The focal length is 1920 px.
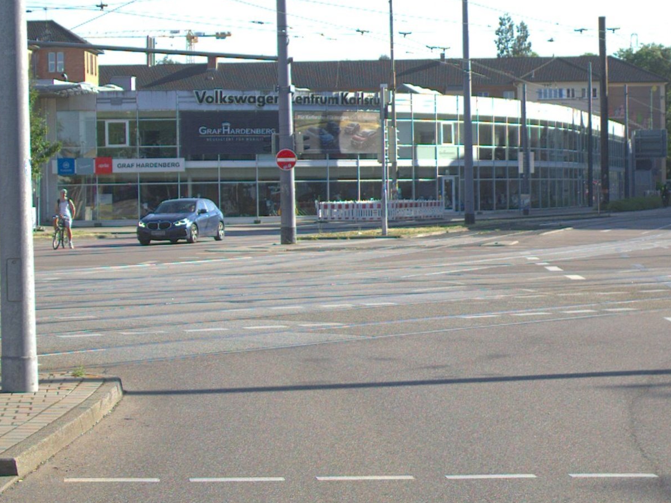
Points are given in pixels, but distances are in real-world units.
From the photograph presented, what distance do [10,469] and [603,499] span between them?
3141 millimetres

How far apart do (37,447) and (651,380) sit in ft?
22.7

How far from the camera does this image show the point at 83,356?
709 inches

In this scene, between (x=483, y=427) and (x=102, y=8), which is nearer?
(x=483, y=427)

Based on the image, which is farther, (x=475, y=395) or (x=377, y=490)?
(x=475, y=395)

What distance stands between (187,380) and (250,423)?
9.42ft

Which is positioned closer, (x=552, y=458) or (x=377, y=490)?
(x=377, y=490)

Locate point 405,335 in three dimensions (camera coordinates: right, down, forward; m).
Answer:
(0.75, 0.88, 20.31)

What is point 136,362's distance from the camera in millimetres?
17493

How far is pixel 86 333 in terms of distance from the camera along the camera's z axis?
70.2 feet

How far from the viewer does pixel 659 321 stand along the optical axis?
22182 millimetres

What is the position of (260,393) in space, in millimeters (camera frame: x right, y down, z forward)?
(-584, 1110, 15082)

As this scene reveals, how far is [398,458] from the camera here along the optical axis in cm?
1148

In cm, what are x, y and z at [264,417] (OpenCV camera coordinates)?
(-49, 115, 1334)

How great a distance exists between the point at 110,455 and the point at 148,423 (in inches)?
63.2

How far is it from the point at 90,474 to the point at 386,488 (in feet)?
5.43

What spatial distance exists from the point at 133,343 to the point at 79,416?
277 inches

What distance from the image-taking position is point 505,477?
1070cm

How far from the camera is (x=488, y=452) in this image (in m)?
11.8

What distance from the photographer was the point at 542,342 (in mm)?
19458

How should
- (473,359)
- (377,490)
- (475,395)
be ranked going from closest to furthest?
(377,490)
(475,395)
(473,359)

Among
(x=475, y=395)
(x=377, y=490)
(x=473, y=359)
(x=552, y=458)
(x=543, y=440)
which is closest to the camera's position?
(x=377, y=490)

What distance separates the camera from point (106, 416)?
12692 millimetres
